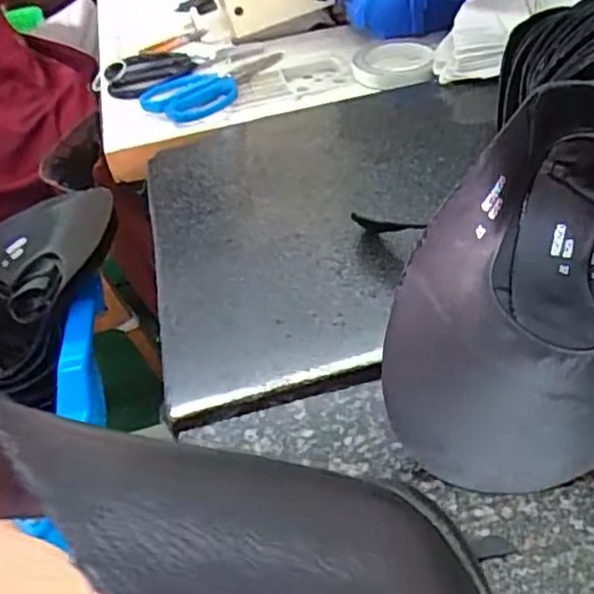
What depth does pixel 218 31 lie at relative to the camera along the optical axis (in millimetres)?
967

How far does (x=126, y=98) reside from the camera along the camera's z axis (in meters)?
0.824

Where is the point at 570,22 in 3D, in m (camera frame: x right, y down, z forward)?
(0.215, -0.213, 0.518)

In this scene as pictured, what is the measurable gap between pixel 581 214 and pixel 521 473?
177 millimetres

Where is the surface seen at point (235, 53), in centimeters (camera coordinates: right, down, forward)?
(-7.3, -31.0, 89.6)

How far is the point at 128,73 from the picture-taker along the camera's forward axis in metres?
0.890

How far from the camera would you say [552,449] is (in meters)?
0.330

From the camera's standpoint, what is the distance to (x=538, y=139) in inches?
15.74

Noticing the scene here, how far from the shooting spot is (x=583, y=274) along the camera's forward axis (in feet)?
1.298

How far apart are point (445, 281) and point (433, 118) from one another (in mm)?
334

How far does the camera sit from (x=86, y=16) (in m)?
1.504

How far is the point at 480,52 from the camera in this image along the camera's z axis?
0.671m

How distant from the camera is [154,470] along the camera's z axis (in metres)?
0.098

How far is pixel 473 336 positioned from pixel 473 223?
0.198 ft

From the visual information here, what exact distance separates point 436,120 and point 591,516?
432 millimetres

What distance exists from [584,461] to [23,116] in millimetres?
1104

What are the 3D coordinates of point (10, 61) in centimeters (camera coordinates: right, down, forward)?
(-45.9, -38.1, 117.8)

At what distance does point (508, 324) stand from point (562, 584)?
13.2 cm
